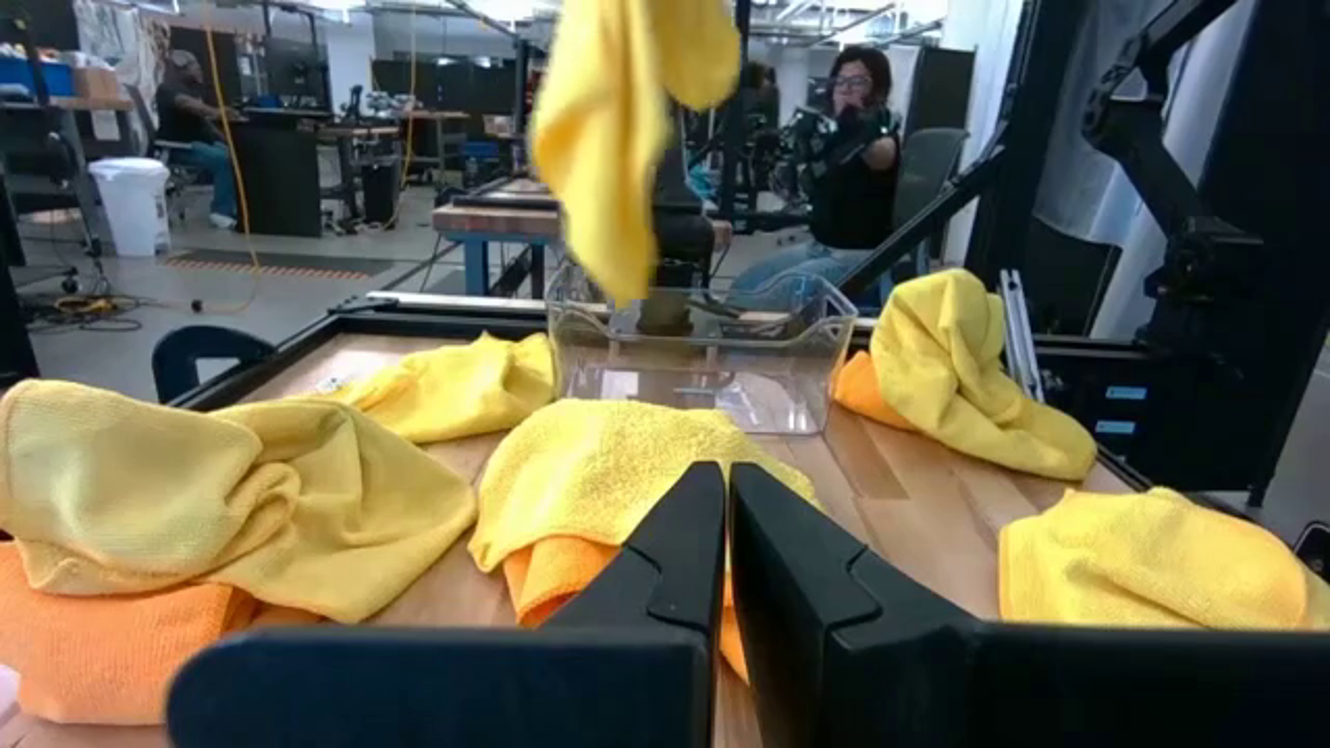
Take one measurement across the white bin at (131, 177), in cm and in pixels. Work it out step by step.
Physical size: about 52.3 cm
Opposite edges: (128, 158), (131, 253)
Apparent size = sqrt((131 - 128)^2 + (253 - 158)^2) = 95 px
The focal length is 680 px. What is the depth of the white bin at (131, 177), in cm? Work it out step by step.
Depth = focal length * physical size / apparent size = 680 * 52.3 / 95 = 374.4 cm
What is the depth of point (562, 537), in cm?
33.6
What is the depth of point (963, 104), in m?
3.018
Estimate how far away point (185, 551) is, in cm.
28.6
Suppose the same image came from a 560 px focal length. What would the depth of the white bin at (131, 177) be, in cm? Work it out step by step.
Depth = focal length * physical size / apparent size = 560 * 52.3 / 95 = 308.3 cm
